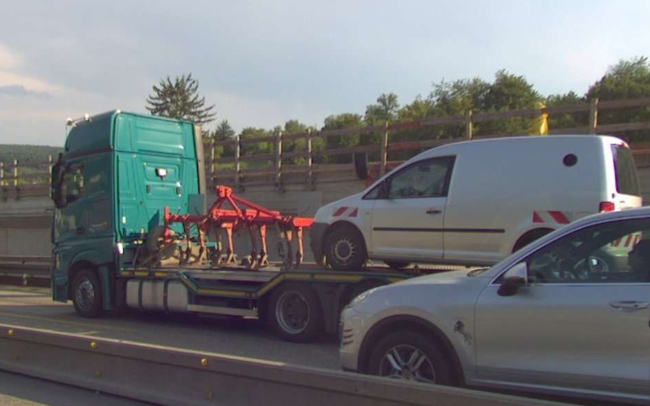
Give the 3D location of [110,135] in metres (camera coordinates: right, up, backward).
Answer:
(-3.89, 1.19, -12.12)

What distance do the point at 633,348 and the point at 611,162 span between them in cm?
382

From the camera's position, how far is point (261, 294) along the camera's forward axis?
32.4 feet

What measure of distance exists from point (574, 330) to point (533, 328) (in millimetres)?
263

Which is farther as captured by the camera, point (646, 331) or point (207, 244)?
point (207, 244)

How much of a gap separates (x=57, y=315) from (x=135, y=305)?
8.53 feet

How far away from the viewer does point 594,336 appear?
4840mm

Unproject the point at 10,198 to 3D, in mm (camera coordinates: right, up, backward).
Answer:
(-13772, 189, -28737)

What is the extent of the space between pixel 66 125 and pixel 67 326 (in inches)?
154

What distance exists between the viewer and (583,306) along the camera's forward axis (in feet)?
16.0

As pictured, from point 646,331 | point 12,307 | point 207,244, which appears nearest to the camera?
point 646,331

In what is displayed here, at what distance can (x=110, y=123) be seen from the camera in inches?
480

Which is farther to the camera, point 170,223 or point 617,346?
point 170,223

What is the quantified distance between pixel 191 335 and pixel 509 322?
6277 millimetres

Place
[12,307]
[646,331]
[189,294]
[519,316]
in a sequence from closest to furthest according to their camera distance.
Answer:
[646,331] → [519,316] → [189,294] → [12,307]

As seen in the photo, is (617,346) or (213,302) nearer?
(617,346)

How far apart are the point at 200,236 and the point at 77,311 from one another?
2.71 meters

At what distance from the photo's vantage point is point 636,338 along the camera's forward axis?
15.5 ft

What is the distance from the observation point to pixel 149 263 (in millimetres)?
11999

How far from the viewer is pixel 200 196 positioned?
12757mm

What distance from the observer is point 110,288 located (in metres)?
12.1

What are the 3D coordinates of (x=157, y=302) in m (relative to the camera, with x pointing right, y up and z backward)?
(-2.84, -1.63, -11.35)

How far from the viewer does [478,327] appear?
542 centimetres
